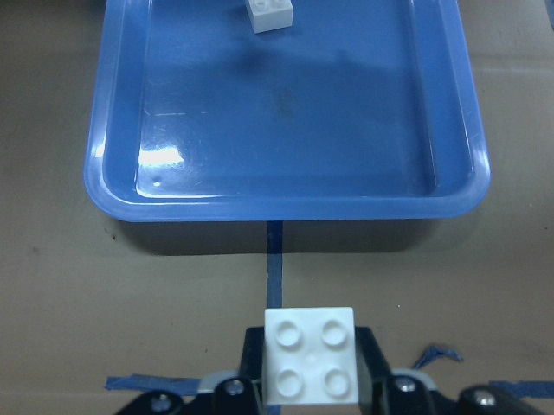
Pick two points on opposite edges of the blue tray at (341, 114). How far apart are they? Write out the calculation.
Physical span ≈ 26.1 cm
Opposite edges: (93, 110), (479, 110)
Span in pixels = 479 − 93 = 386 px
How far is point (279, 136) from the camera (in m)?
0.301
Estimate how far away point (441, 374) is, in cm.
25.1
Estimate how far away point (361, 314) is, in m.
0.262
